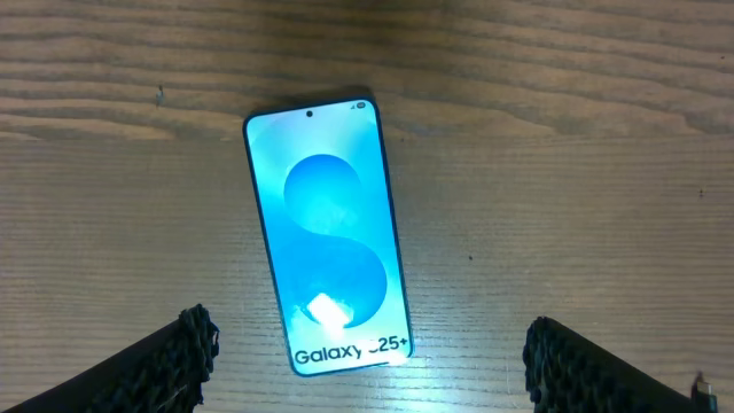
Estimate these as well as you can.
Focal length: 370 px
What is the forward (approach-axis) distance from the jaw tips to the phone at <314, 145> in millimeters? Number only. 127
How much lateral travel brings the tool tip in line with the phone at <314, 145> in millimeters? left by 30
